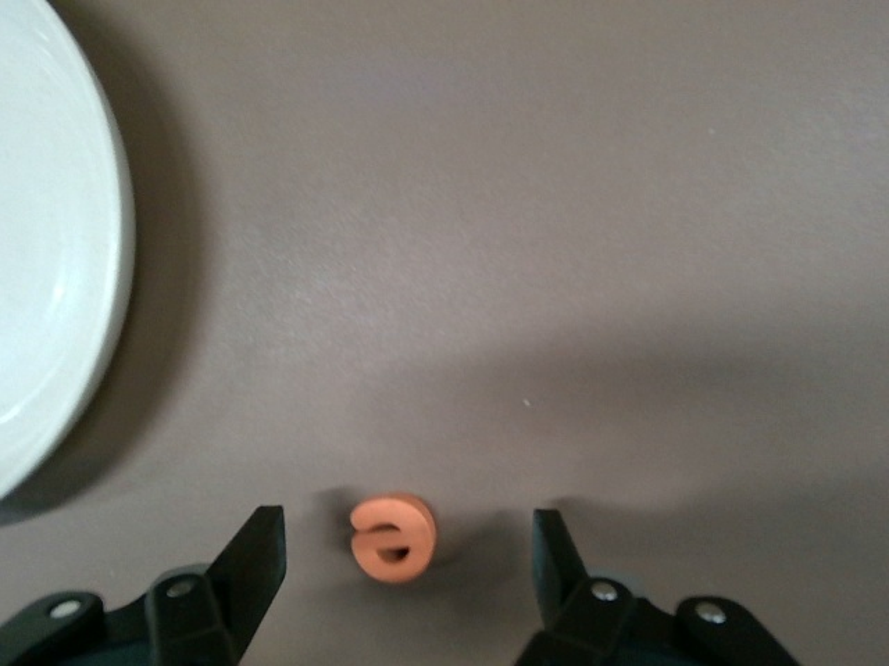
The gap between the jaw tips and the nearby cream plate @ (43, 264) is about fifteen centimetres.
